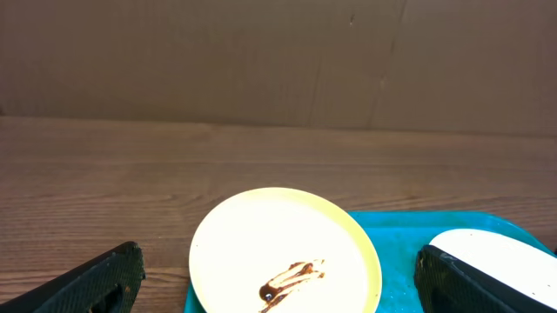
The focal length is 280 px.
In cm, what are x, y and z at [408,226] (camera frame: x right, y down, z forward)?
(16.8, 9.0, 36.8)

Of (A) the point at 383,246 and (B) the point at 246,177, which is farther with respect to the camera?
(B) the point at 246,177

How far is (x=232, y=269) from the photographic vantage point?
27.4 centimetres

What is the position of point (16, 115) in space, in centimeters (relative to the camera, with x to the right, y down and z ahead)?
(-53.1, -8.5, 56.5)

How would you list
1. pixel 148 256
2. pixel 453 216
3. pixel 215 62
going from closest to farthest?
pixel 148 256 → pixel 453 216 → pixel 215 62

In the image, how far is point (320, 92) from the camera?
1.975 ft

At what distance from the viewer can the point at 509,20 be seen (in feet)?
1.865

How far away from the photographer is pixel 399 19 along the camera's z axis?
1.778 ft

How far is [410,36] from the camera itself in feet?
1.841

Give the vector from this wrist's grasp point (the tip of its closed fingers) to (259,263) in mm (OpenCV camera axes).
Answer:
(-19, 74, 190)

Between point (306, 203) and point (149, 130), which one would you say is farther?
point (149, 130)

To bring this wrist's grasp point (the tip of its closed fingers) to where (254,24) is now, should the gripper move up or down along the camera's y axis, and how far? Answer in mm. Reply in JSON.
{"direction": "up", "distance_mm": 279}

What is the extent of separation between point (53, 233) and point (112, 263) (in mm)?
312

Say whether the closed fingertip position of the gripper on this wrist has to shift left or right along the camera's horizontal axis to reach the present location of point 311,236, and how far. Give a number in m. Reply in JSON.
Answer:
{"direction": "right", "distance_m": 0.037}

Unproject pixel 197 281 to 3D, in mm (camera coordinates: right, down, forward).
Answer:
(-72, 109, 248)

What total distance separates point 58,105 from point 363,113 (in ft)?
2.093

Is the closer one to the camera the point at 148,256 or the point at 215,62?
the point at 148,256

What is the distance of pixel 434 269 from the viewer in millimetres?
85

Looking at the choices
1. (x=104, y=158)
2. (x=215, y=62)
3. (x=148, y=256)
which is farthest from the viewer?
(x=215, y=62)

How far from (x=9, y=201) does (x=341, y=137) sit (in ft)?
1.786

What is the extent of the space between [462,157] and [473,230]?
282 millimetres

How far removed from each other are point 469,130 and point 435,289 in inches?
29.75

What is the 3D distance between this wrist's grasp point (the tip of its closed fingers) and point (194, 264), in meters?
0.192

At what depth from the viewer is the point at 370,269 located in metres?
0.279

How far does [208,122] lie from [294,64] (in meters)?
0.219

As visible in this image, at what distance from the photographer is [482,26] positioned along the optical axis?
0.568m

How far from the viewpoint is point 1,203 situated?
1.119 feet
